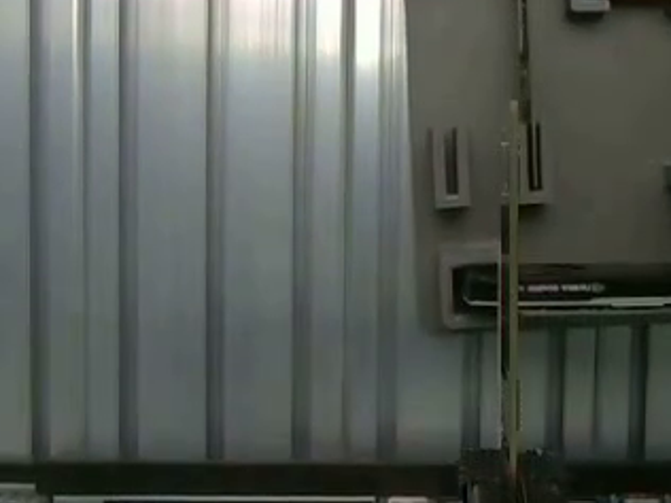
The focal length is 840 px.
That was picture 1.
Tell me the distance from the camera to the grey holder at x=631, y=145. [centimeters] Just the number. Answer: 36.6
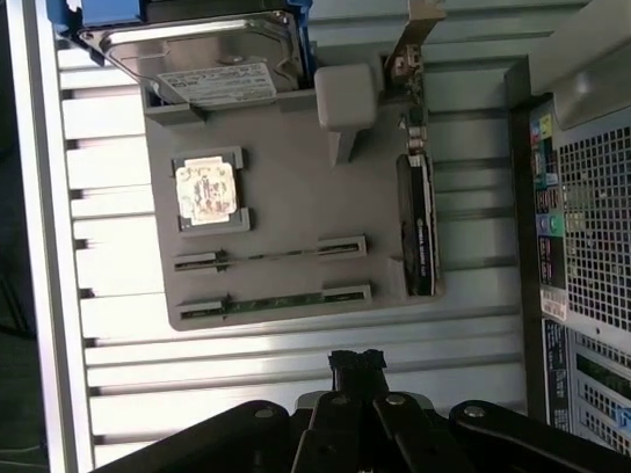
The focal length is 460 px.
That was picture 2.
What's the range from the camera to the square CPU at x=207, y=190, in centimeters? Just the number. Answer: 34.4
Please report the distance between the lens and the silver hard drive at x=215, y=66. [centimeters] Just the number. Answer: 25.7
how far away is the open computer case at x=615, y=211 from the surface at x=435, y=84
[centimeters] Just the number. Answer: 17.1
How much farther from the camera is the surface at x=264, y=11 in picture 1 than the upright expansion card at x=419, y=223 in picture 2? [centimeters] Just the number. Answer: 10.3
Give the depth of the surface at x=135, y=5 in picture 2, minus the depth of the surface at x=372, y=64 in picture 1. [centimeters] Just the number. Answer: -17.8
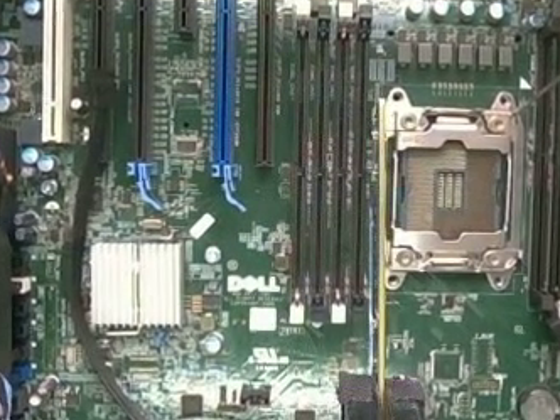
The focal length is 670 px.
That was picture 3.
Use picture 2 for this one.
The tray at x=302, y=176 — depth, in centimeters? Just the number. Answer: 35.4
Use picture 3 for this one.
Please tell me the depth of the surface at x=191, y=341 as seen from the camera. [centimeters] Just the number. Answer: 34.8
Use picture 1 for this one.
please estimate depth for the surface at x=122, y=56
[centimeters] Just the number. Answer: 39.1
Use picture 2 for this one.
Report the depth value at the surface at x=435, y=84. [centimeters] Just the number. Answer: 35.8
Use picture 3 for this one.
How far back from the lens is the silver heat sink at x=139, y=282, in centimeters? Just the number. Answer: 34.1
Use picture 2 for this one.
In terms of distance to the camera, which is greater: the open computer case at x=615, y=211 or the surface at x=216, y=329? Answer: surface at x=216, y=329
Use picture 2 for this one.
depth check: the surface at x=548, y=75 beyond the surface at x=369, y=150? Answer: no
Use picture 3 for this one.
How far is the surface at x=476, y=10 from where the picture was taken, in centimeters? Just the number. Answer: 33.4
